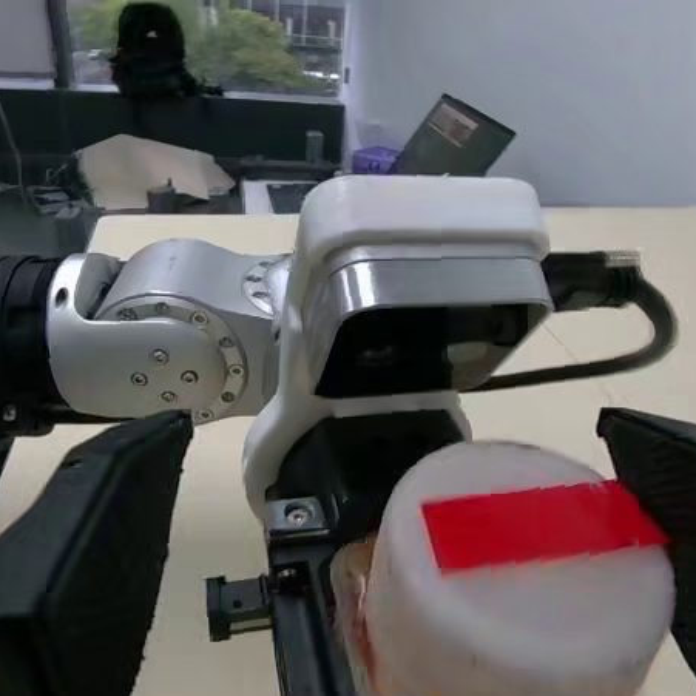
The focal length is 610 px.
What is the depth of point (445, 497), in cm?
8.5
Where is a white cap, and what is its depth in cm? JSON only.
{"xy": [511, 579], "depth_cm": 7.7}
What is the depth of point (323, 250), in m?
0.102
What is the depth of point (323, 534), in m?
0.116
